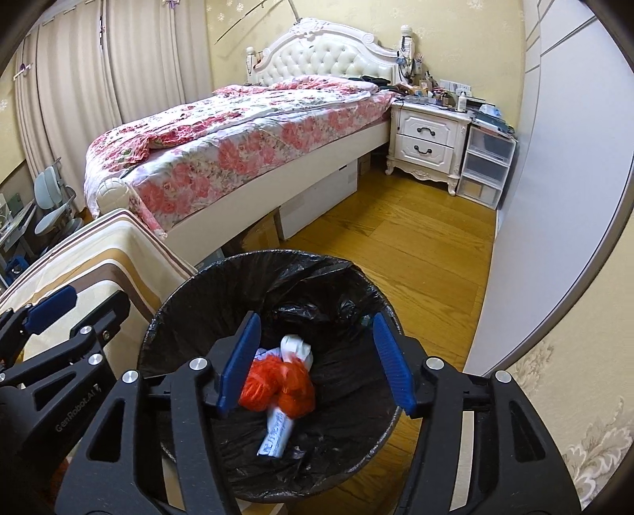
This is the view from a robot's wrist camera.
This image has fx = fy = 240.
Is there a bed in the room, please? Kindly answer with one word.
Yes
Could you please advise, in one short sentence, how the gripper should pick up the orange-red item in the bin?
Close the fingers gently around its middle and lift it straight up without snagging the liner.
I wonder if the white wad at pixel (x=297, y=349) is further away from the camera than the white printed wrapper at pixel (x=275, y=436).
yep
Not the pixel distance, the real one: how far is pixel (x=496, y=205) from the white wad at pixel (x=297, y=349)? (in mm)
1643
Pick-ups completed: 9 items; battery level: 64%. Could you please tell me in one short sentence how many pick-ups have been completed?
9 items have been picked up.
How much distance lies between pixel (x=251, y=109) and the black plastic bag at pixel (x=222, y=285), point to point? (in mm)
771
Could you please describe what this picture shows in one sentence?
A gripper with blue-padded fingers is held over a bin with a black liner containing a few pieces of rubbish, in a bedroom with a floral-covered bed, a white nightstand and a wooden floor.
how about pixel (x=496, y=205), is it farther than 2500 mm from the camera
nope
